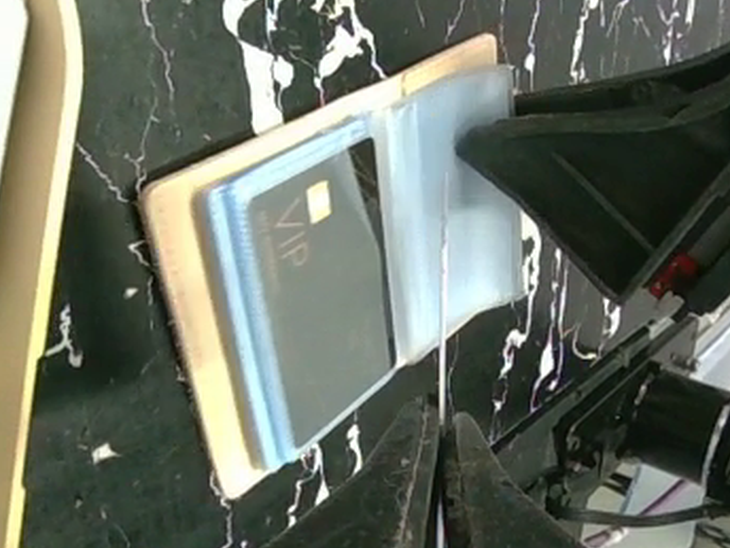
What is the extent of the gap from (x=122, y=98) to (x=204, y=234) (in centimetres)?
3.9

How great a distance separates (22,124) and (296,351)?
4.77 inches

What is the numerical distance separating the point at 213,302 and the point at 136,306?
0.021m

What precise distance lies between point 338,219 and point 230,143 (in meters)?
0.040

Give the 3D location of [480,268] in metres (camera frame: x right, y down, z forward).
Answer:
(0.044, -0.002, 0.318)

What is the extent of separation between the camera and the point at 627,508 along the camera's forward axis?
21.50 inches

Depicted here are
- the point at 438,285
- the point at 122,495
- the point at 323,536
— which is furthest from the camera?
the point at 438,285

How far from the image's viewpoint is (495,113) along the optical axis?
30.1cm

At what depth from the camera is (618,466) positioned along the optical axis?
20.28 inches

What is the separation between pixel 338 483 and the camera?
0.994 feet

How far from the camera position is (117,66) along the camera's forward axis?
198 mm

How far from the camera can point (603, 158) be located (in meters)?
0.263

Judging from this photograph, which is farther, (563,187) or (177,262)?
(563,187)

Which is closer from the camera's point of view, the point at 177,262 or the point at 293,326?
the point at 177,262

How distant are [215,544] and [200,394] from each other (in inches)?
2.24

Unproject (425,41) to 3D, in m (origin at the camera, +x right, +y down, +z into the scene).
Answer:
(0.020, -0.077, 0.281)

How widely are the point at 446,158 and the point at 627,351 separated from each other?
26.7 centimetres

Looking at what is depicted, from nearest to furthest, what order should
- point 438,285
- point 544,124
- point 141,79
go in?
point 141,79
point 544,124
point 438,285

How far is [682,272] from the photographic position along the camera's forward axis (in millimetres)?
261

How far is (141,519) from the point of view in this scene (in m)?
0.235

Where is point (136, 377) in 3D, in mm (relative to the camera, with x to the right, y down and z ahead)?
(-59, 27, 223)

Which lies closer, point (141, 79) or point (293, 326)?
point (141, 79)

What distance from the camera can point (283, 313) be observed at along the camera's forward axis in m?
0.242
